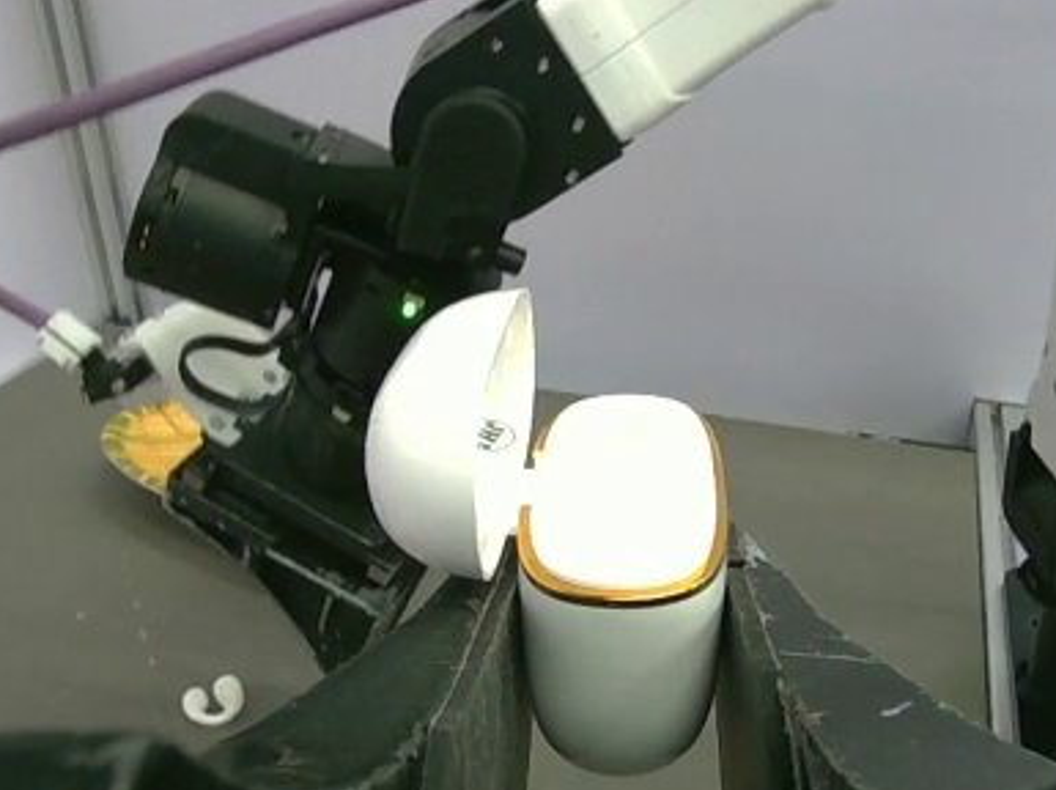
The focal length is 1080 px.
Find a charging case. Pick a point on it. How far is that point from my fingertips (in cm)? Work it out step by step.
Where the fingertips would meet: pixel (624, 554), depth ≈ 14.9 cm
Charging case: pixel (618, 517), depth ≈ 11.5 cm
Ahead = object depth - fingertip depth = 11.5 - 14.9 = -3.4 cm
Right of the fingertips ≈ -0.1 cm
Down from the fingertips ≈ -0.8 cm
Distance = √(ahead² + right² + down²) = √((-3.4)² + (-0.1)² + (-0.8)²) = 3.5 cm
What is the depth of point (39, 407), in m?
0.768
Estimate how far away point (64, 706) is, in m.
0.519
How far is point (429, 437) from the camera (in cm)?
10.7
